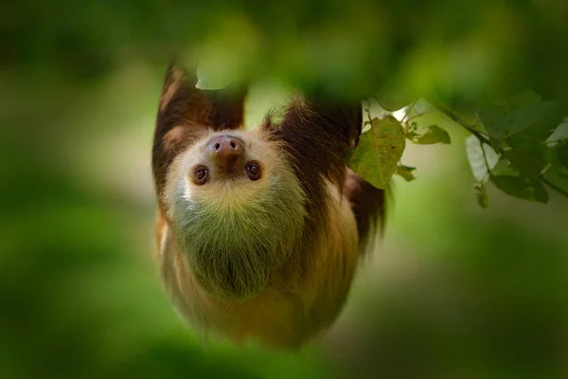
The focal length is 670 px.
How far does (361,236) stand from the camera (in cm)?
459

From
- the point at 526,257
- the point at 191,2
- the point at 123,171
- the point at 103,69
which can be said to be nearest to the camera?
the point at 191,2

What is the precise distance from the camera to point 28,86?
2.99 m

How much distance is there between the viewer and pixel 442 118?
354cm

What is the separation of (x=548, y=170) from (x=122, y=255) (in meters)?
3.61

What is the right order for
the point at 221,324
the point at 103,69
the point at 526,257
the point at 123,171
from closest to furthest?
the point at 103,69 → the point at 221,324 → the point at 526,257 → the point at 123,171

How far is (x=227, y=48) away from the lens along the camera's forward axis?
2.67m

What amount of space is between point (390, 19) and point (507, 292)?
4.17 m

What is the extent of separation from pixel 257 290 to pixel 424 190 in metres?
3.04

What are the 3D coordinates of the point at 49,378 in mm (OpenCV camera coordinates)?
(-1325, 1068, 3793)

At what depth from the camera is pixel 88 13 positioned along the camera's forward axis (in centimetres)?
272

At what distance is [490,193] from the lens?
6.23m

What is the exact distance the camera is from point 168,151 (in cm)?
386

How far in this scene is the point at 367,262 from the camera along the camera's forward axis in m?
5.02

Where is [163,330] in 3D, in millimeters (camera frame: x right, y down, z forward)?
(-942, 1097, 5234)

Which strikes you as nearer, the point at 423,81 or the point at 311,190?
the point at 423,81

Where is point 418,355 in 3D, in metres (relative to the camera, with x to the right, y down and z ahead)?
(1.38, 1.70, 6.86)

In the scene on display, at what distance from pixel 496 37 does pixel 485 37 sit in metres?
0.05

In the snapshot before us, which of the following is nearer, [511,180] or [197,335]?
[511,180]

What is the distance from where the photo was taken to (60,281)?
4.19 metres

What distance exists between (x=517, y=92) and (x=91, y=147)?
408 centimetres

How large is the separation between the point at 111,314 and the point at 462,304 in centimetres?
360

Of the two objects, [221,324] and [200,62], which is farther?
[221,324]
